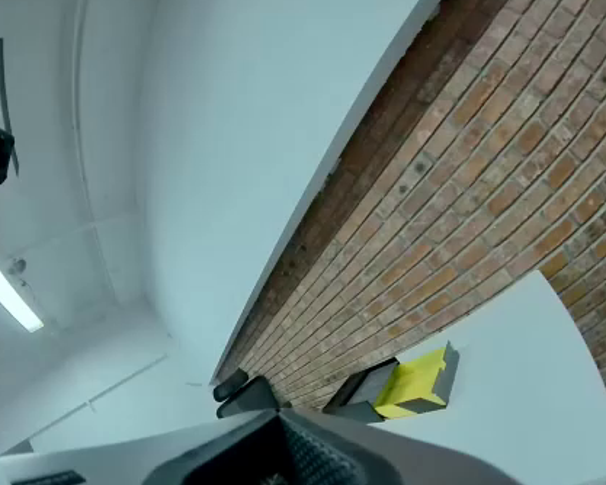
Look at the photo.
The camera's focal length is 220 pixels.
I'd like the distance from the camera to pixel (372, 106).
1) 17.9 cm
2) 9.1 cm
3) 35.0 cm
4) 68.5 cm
4)
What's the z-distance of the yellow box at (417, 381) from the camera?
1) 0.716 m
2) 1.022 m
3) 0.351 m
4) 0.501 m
4)
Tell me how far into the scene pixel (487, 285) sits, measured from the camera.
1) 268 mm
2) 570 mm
2)
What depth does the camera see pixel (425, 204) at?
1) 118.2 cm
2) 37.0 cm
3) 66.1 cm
3)
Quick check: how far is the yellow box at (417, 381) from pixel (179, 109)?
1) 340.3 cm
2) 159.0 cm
2)
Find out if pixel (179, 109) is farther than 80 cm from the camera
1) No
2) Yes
2)
